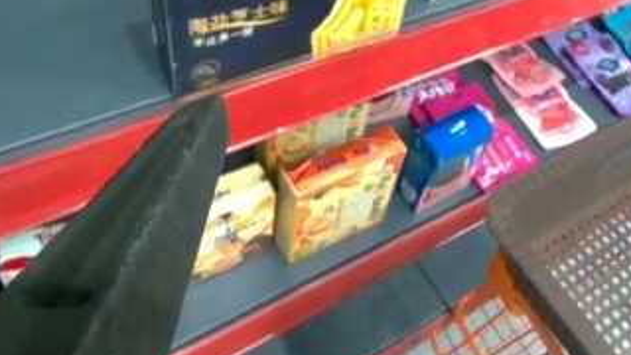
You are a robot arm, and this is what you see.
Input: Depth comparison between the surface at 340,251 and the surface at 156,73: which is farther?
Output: surface at 340,251
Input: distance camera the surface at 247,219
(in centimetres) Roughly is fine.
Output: 75
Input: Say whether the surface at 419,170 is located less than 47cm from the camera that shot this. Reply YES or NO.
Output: NO
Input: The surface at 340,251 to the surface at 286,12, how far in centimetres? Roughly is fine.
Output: 50
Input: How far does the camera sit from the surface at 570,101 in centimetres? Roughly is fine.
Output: 102
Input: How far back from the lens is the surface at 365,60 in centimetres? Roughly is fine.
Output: 47
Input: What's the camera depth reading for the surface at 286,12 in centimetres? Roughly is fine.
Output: 40
